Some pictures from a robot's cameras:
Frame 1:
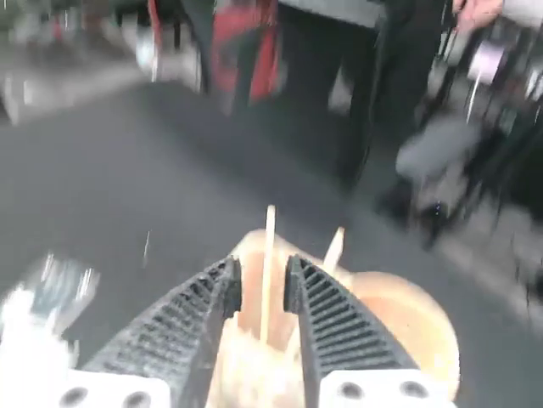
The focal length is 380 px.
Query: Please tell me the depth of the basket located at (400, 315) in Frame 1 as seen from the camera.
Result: About 25.2 cm.
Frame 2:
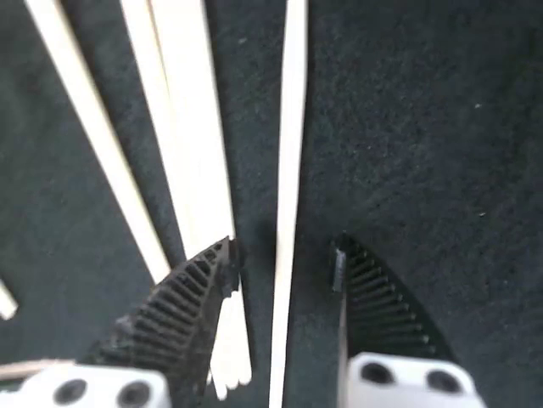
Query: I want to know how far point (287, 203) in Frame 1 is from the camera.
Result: Around 48.5 cm.
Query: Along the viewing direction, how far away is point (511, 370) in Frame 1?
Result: That's 37.6 cm.
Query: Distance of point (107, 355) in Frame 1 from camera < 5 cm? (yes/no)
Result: no
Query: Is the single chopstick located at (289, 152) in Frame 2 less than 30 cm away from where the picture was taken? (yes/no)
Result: yes
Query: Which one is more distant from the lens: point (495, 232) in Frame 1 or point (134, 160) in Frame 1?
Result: The more distant is point (495, 232) in Frame 1.
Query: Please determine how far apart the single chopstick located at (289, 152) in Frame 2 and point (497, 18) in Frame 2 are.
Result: Straight line: 6.6 cm.
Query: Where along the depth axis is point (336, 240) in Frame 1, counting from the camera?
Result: I'd say 45.8 cm.
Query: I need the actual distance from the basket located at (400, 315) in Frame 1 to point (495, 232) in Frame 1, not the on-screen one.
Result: 125.7 cm or so.
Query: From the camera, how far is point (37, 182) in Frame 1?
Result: About 47.4 cm.
